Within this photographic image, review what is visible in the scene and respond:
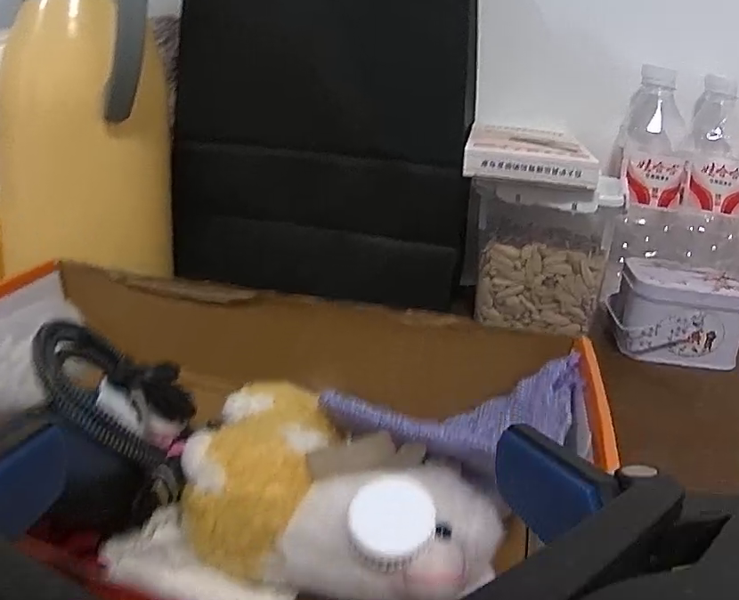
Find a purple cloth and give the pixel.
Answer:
[522,409]

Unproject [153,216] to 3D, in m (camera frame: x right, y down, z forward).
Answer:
(-0.160, -0.062, 0.472)

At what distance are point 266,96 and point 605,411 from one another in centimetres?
38.3

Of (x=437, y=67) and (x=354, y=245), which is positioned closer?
(x=437, y=67)

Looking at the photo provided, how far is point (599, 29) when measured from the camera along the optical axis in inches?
21.33

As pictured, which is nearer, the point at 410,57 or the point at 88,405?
the point at 88,405

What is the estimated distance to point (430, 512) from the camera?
0.673ft

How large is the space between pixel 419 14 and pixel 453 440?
0.355m

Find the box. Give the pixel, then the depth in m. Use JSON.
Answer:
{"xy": [599, 404], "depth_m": 0.266}

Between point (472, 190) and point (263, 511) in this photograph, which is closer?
point (263, 511)

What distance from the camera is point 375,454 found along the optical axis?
228mm

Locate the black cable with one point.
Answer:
[77,368]

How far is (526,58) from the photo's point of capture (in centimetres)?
56.6

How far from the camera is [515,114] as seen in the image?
1.919ft

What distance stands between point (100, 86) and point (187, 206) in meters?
0.172

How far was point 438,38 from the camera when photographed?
46.6 cm

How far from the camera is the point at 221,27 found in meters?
0.513

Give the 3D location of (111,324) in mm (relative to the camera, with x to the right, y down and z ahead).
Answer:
(-163, 17, 400)

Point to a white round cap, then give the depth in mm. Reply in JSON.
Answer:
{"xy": [392, 522], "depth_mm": 203}

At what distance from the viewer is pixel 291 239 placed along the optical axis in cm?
54.6

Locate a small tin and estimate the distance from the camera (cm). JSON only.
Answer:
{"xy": [677, 314], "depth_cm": 47.0}

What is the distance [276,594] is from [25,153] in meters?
0.357
